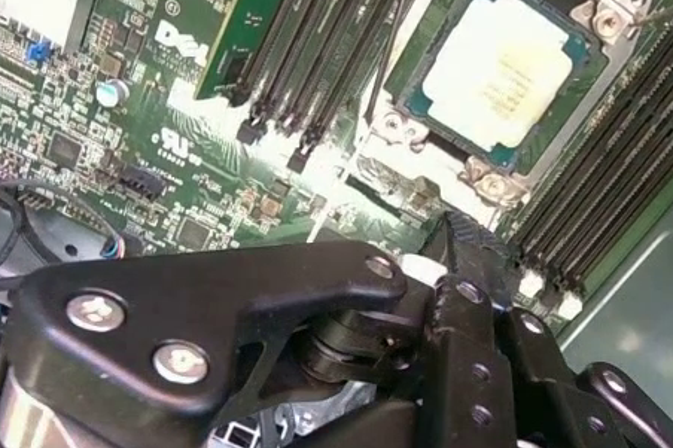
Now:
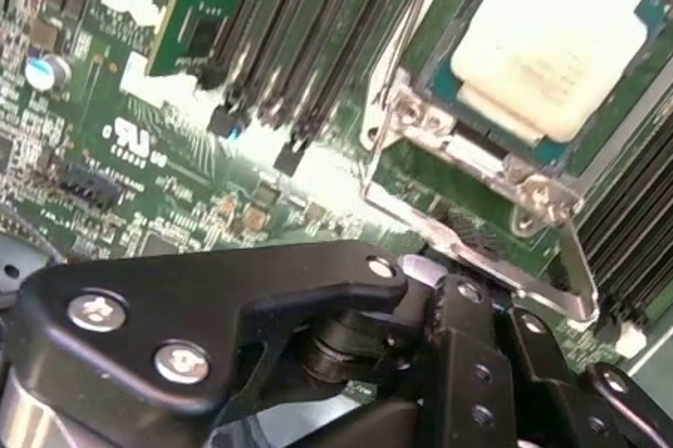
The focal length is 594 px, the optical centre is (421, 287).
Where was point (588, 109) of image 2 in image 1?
[531, 121]
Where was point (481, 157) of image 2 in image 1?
[448, 159]
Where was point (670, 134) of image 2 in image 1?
[596, 141]
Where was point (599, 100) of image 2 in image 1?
[539, 114]
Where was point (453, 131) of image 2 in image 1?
[426, 139]
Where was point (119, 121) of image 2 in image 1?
[165, 130]
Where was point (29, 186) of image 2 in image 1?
[92, 181]
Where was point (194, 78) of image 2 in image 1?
[226, 99]
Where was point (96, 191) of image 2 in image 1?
[146, 184]
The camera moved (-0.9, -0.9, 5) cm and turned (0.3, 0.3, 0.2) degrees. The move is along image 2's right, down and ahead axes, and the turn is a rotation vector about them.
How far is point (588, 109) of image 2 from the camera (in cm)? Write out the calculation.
Same point in image 1: (531, 121)
Lens distortion: small
Corrected for the turn = (531, 121) rotated by (-0.3, -0.3, -0.2) degrees = (527, 124)
Disparity in x = 527 - 588 = -61 px
Pixels from centre = 527 - 421 = 106 px
Depth = (focal length * move right - pixels from centre * move ahead) / disparity = (594 * (-0.9) - 106 * 5) / (-61) = (-534.6 - 530) / (-61) = -1064.6 / (-61) = 17.5 cm
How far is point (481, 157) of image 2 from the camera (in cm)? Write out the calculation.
Same point in image 1: (448, 159)
Lens distortion: small
Corrected for the turn = (448, 159) rotated by (-0.3, -0.3, -0.2) degrees = (444, 162)
Disparity in x = 444 - 481 = -37 px
Pixels from centre = 444 - 421 = 23 px
Depth = (focal length * move right - pixels from centre * move ahead) / disparity = (594 * (-0.9) - 23 * 5) / (-37) = (-534.6 - 115) / (-37) = -649.6 / (-37) = 17.6 cm
